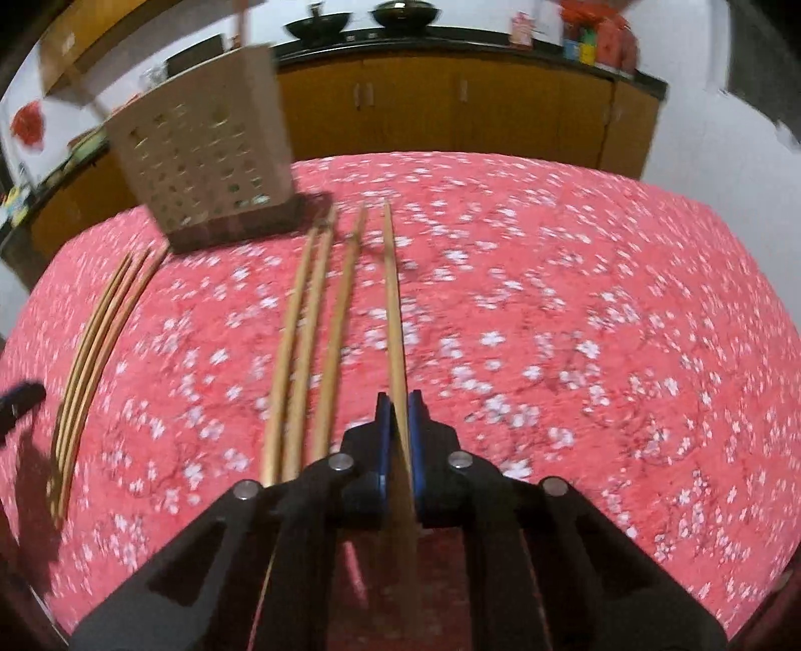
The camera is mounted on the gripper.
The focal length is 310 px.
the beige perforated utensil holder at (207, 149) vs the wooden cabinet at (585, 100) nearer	the beige perforated utensil holder
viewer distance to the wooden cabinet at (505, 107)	40.5 in
